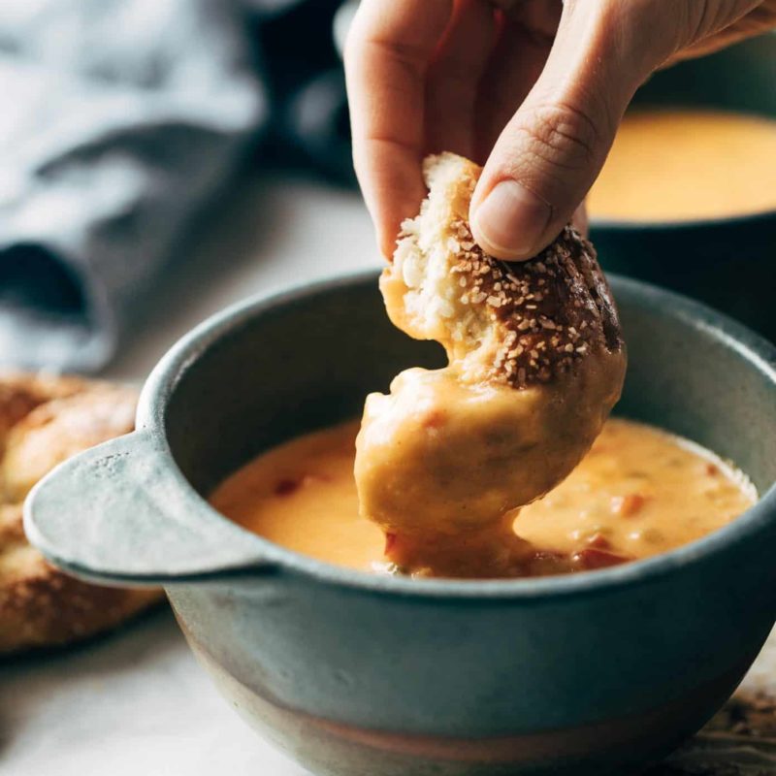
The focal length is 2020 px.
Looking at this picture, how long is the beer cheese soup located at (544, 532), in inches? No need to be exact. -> 5 in.
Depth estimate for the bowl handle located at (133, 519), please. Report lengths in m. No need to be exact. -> 0.41 m.
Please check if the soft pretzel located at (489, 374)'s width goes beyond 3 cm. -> Yep.
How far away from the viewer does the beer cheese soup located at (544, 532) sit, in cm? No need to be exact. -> 49 cm.
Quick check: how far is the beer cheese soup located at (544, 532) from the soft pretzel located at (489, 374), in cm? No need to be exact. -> 7 cm.
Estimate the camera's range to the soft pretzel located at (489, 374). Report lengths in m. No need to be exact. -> 0.44 m.
